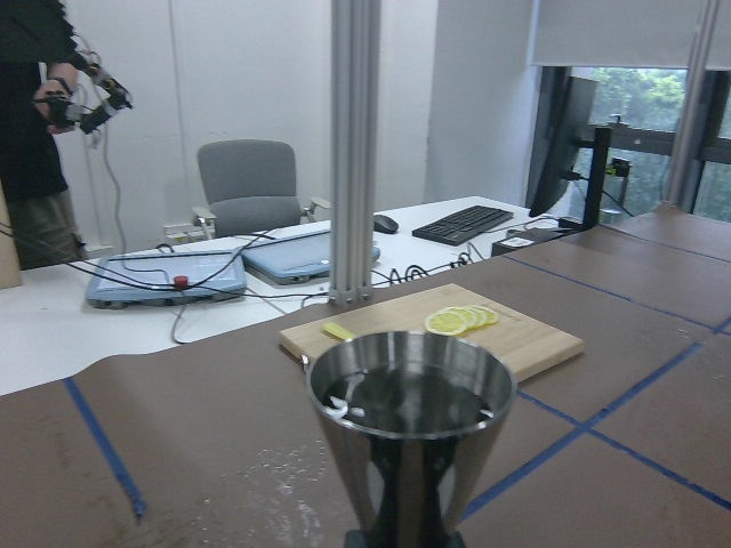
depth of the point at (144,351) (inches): 33.4
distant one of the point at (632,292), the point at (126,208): point at (126,208)
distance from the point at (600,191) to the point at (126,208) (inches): 78.2
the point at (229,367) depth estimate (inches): 24.6
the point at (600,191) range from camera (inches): 55.1
